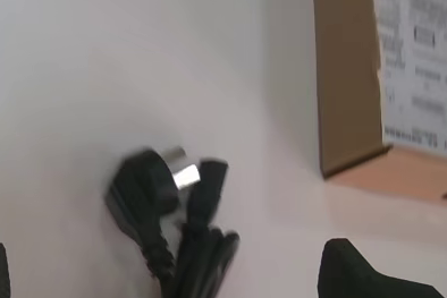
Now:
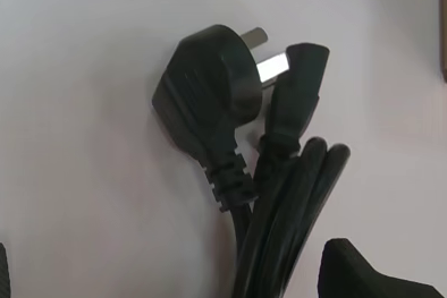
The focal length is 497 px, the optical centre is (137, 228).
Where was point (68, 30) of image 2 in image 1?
[42, 145]
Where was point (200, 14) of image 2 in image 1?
[136, 130]
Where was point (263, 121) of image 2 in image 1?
[185, 212]
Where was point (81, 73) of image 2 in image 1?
[50, 176]
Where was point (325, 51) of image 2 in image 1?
[224, 166]
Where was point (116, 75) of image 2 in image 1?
[76, 177]
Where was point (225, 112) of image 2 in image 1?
[151, 208]
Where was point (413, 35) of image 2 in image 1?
[299, 145]
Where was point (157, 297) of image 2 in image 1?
out of view
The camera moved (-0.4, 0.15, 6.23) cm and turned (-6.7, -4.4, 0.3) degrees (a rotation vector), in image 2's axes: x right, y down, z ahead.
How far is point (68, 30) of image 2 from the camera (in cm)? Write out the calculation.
In image 1: (42, 145)
Lens distortion: small
With the camera's turn undone = (42, 145) rotated by (6.7, 4.4, -0.3) degrees = (79, 86)
Disparity in y = 86 - 30 = 56 px
Pixels from centre = 86 - 228 = -142 px
Depth = (focal length * move down - pixels from centre * move ahead) / disparity = (497 * 0.15 - (-142) * 6.23) / 56 = (74.55 - (-884.66)) / 56 = 959.21 / 56 = 17.1 cm
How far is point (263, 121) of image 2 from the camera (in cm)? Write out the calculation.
In image 1: (185, 212)
Lens distortion: small
With the camera's turn undone = (185, 212) rotated by (6.7, 4.4, -0.3) degrees = (224, 152)
Disparity in x = 224 - 263 = -39 px
Pixels from centre = 224 - 137 = 87 px
Depth = (focal length * move right - pixels from centre * move ahead) / disparity = (497 * (-0.4) - 87 * 6.23) / (-39) = (-198.8 - 542.01) / (-39) = -740.81 / (-39) = 19.0 cm
